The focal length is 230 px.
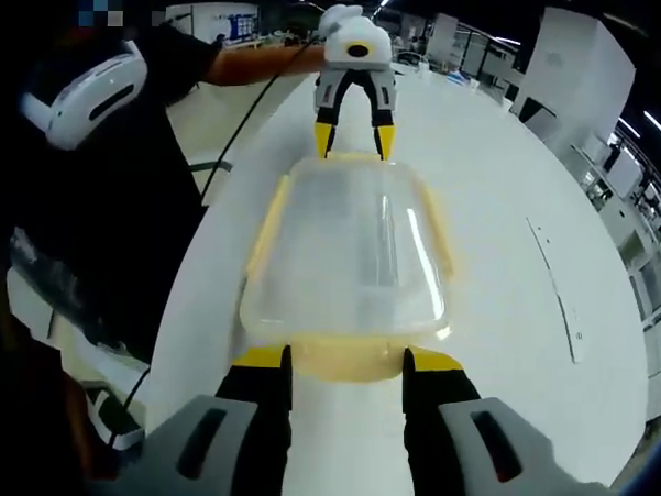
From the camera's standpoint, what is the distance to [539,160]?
56.3 centimetres

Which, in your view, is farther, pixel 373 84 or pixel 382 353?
pixel 373 84

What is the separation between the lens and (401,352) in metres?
0.11

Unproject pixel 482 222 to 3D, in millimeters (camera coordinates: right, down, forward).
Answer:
(250, -43, 325)

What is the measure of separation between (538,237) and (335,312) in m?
0.42

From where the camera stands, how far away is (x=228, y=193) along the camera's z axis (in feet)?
1.10

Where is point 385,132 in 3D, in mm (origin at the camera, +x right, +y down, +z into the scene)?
(62, -135, 243)

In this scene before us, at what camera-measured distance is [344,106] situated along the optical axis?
567mm

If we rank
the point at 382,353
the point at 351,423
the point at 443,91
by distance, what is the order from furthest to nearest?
the point at 443,91, the point at 351,423, the point at 382,353

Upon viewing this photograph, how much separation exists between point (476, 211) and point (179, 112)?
12.573ft

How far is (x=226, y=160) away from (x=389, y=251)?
0.49 metres

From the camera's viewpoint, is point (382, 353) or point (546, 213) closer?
point (382, 353)

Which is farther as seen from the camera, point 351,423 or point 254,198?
point 254,198

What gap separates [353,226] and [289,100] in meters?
0.54

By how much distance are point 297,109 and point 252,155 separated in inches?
9.72

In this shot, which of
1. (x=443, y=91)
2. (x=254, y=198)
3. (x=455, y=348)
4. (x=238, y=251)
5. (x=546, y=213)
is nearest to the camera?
(x=455, y=348)

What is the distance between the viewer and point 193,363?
0.622 feet

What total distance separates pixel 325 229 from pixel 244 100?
126.38 inches

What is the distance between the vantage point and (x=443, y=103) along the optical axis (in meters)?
0.72

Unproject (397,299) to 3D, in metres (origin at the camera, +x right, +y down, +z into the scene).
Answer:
(0.064, 0.050, 0.214)

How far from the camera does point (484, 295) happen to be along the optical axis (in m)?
0.25

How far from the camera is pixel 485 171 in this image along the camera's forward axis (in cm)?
42.7

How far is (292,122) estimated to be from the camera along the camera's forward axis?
1.588ft
